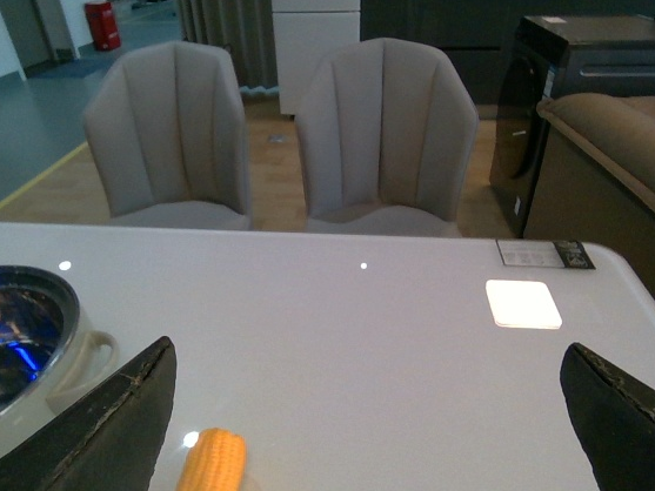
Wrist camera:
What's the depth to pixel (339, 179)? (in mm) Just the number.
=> 1290
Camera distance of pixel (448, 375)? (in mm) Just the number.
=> 542
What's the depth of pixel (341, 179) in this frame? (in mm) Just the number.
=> 1292
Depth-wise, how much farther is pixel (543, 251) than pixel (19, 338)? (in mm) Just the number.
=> 278
